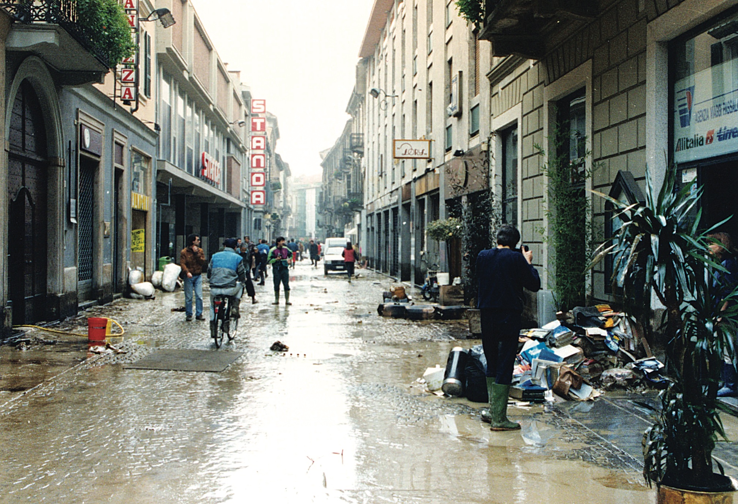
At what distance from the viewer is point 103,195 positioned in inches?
640

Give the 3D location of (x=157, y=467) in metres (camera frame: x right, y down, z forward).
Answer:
(-1.46, 1.49, 4.57)

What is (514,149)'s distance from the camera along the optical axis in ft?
45.9

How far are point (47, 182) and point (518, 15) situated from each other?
913cm

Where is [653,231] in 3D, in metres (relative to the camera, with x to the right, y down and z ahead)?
(1.43, -0.10, 3.32)

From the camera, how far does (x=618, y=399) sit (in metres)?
6.75

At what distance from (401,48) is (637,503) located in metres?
27.7

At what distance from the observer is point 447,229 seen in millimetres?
17219

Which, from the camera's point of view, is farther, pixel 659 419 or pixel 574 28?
pixel 574 28

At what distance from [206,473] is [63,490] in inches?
34.4

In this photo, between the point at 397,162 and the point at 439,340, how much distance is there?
20209 millimetres

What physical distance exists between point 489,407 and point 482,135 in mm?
10635

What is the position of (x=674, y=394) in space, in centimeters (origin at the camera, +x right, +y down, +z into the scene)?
(157, 73, 341)

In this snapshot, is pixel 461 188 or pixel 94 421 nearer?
pixel 94 421

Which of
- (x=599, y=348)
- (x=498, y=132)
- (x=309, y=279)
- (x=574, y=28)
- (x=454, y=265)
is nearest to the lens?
(x=599, y=348)

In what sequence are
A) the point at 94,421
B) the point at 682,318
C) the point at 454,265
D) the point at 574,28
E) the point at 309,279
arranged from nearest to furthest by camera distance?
the point at 682,318
the point at 94,421
the point at 574,28
the point at 454,265
the point at 309,279

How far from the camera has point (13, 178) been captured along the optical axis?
439 inches

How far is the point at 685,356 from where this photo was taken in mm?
3324

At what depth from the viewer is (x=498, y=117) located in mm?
14477

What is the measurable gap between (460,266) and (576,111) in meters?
9.02

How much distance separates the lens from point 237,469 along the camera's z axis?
4555 mm

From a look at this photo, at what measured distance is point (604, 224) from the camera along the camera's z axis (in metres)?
8.97

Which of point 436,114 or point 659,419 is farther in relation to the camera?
point 436,114
